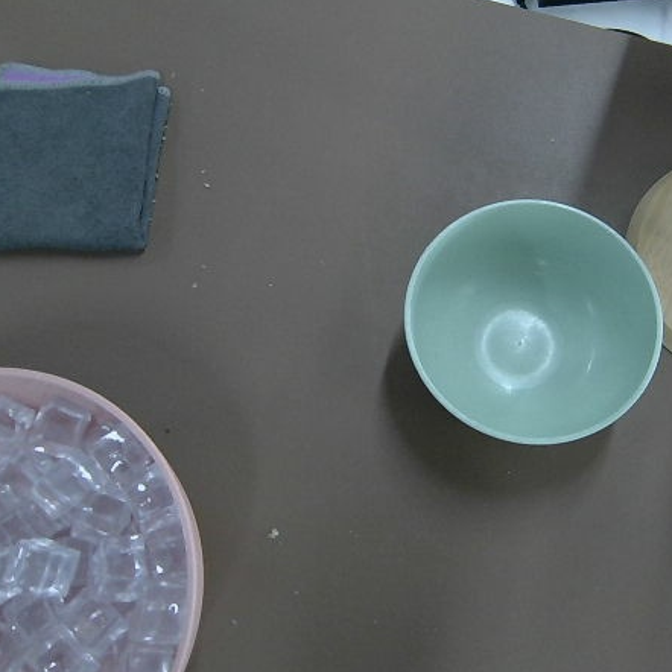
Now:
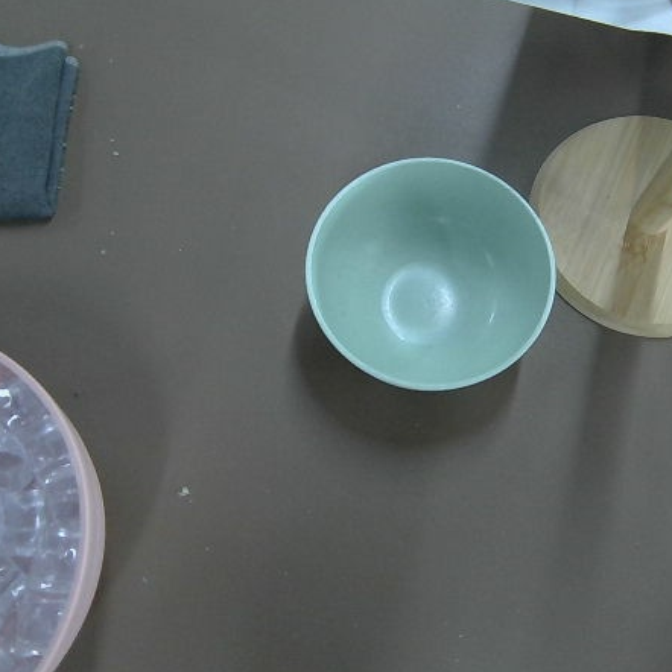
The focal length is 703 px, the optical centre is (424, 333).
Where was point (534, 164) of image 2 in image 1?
[630, 201]
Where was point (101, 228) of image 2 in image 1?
[192, 261]
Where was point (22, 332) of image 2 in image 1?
[114, 365]
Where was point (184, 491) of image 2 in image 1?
[274, 533]
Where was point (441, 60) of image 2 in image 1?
[535, 90]
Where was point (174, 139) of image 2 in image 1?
[264, 170]
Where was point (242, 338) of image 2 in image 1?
[332, 377]
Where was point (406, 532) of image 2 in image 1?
[498, 584]
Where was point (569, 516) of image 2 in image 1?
[667, 574]
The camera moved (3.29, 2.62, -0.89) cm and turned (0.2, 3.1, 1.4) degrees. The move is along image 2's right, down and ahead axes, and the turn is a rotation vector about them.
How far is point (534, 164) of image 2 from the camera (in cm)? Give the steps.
Same point in image 1: (630, 201)
Lens distortion: small
Without the rotation = (630, 201) rotated by (-0.2, -3.1, -1.4) degrees = (586, 201)
Parallax in x = 586 - 534 = 52 px
Pixels from centre = 586 - 424 = 162 px
Depth = (focal length · move right - pixels from centre · move ahead) / parallax = (703 · 3.29 - 162 · (-0.89)) / 52 = (2312.87 - (-144.18)) / 52 = 2457.05 / 52 = 47.3 cm
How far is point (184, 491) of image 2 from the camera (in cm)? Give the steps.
Same point in image 1: (274, 533)
Lens distortion: small
Without the rotation = (274, 533) rotated by (-0.2, -3.1, -1.4) degrees = (239, 542)
Parallax in x = 239 - 184 = 55 px
Pixels from centre = 239 - 424 = -185 px
Depth = (focal length · move right - pixels from centre · move ahead) / parallax = (703 · 3.29 - (-185) · (-0.89)) / 55 = (2312.87 - 164.65) / 55 = 2148.22 / 55 = 39.1 cm
